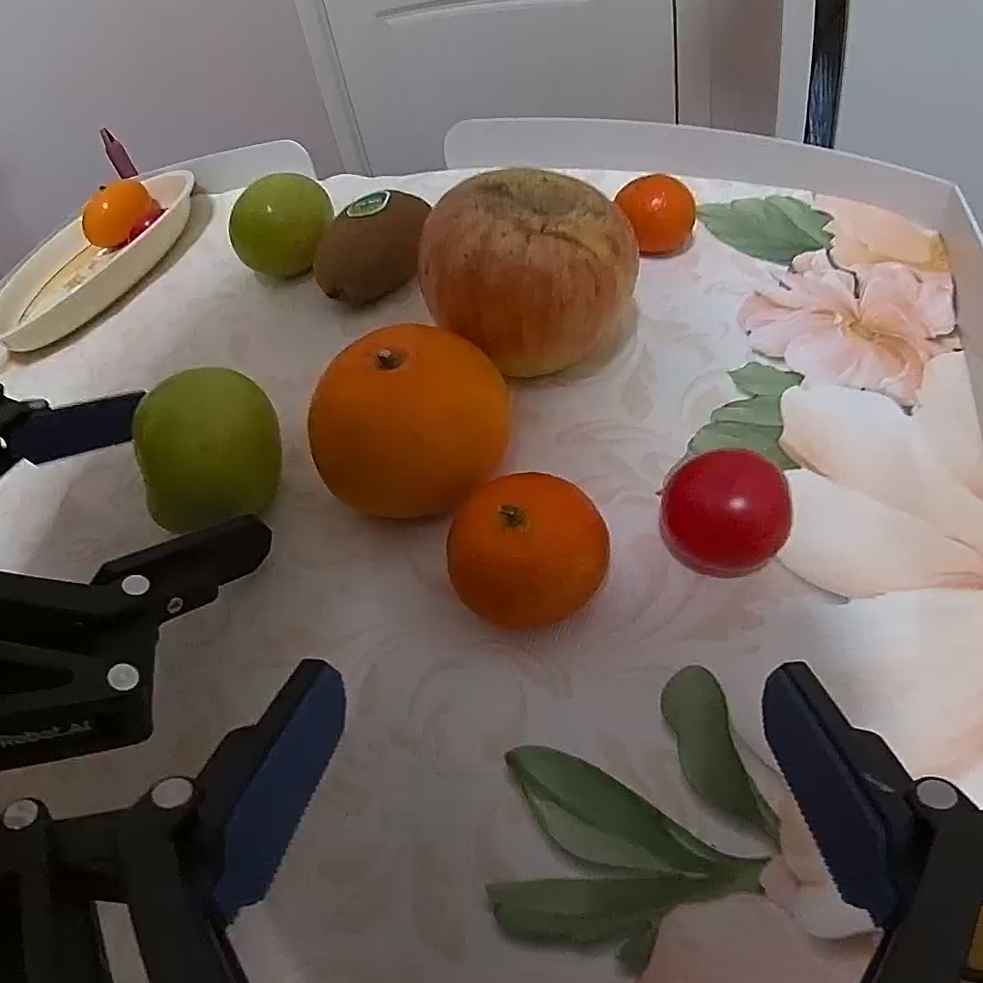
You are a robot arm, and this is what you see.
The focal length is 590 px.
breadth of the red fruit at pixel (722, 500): 3.2 cm
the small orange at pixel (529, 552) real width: 3.7 cm
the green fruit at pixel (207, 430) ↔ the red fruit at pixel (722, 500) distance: 13.7 cm
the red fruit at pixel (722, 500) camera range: 13.5 cm
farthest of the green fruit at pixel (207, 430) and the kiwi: the kiwi
